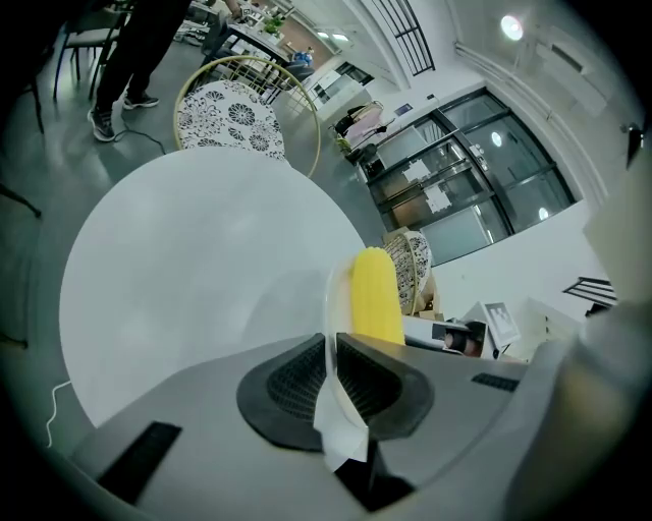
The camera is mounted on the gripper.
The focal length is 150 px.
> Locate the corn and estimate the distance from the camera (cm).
376,296, 14cm
